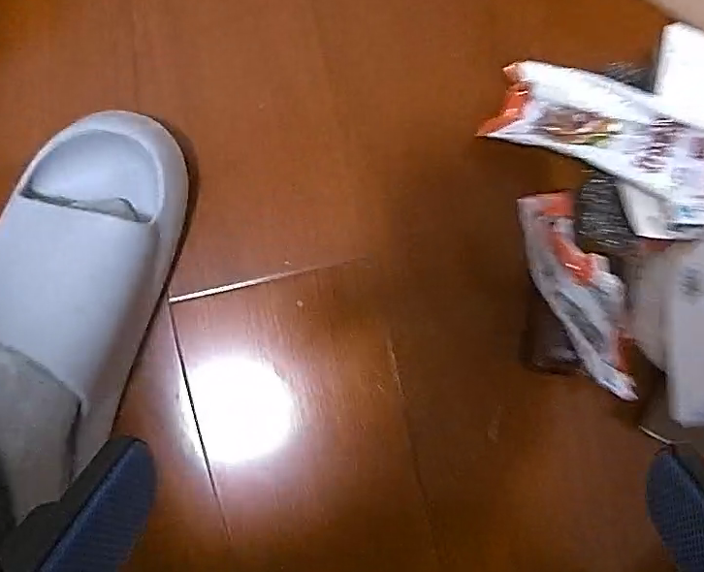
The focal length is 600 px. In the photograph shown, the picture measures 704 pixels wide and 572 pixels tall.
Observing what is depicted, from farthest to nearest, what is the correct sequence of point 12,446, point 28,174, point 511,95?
point 511,95 > point 28,174 > point 12,446

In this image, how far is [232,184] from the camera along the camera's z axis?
0.35 metres

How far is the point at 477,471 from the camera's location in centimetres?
35.0

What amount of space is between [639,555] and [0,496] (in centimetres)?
39.2

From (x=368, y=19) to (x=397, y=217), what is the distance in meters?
0.13

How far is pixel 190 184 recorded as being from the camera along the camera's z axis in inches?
13.86

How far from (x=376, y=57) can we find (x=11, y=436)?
30.3 cm

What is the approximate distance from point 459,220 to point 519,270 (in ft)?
0.16

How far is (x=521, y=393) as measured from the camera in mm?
353

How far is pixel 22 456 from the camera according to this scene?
25.0 cm

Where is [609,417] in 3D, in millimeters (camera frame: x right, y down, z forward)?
(165, 86, 354)

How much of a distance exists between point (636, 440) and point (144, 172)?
1.139 ft

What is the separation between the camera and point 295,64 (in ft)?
1.17

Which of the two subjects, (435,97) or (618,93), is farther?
(435,97)

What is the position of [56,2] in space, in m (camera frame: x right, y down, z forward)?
(-0.216, -0.200, 0.356)

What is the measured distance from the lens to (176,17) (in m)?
0.36

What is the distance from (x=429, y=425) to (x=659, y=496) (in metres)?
0.26

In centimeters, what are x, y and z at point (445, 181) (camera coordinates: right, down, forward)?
(5.7, -6.4, 35.7)

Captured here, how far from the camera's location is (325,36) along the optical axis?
0.36m

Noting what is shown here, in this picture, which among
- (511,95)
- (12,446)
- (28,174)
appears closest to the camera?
(12,446)

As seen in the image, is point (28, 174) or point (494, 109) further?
point (494, 109)

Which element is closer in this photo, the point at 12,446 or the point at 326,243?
the point at 12,446

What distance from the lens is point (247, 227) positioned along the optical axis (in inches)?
13.85
